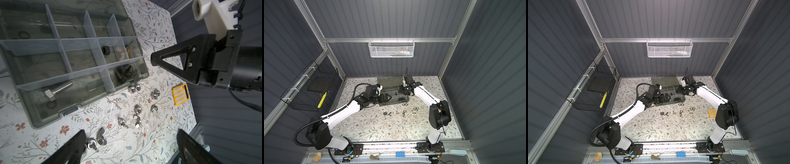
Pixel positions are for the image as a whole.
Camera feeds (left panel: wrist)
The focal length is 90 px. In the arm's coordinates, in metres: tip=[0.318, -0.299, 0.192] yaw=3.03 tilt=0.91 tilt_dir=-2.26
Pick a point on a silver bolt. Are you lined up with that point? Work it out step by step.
Silver bolt: at (58, 91)
Where the gripper would land if lowered vertically: (89, 119)
Gap right in the image ≈ -0.072 m
Gap up in the image ≈ 0.057 m
Image right, in the arm's axes = (cos(yaw), sin(yaw)) = (cos(3.03), sin(3.03)) = (-0.994, 0.111)
Image up, in the arm's axes = (-sin(yaw), cos(yaw)) = (-0.111, -0.994)
Move = gap right * image right + gap up * image up = -0.072 * (-0.994, 0.111) + 0.057 * (-0.111, -0.994) = (0.065, -0.065) m
New position = tip + move = (0.318, -0.299) + (0.065, -0.065) = (0.383, -0.364) m
Length of the move = sqrt(0.065^2 + (-0.065)^2) = 0.092 m
Lined up (within 0.02 m)? 0.092 >= 0.02, so no
